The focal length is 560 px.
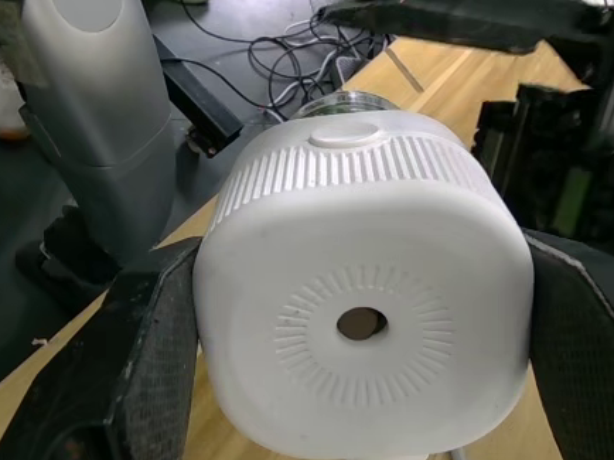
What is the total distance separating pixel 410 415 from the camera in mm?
106

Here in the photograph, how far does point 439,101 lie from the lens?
0.441 m

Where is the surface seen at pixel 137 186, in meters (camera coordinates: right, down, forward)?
(-0.147, -0.038, 0.479)

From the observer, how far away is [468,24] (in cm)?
13.3

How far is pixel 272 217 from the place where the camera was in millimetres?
88

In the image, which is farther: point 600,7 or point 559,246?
point 600,7

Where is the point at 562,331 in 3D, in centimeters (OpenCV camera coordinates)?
(3.8, 1.5, 8.2)

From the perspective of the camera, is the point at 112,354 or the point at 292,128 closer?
the point at 112,354

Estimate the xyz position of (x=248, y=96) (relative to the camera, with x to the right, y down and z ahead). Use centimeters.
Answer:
(-13.5, -30.2, 124.6)

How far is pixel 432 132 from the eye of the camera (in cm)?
10.8

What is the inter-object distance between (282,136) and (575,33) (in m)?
0.090

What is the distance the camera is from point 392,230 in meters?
0.087

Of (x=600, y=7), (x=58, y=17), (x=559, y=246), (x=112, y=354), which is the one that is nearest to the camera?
(x=112, y=354)

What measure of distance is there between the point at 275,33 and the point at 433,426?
4.423ft

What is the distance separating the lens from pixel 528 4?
0.447ft

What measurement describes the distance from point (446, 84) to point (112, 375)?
434 mm

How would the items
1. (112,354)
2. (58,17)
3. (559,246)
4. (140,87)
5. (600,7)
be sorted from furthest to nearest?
(140,87)
(58,17)
(600,7)
(559,246)
(112,354)

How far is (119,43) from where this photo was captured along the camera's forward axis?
37.7cm

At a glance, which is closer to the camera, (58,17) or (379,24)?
(379,24)

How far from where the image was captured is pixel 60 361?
0.067m

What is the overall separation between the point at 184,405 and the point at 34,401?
2.8 centimetres

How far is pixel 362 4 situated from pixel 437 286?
7.4cm

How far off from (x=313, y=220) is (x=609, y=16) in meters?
0.112
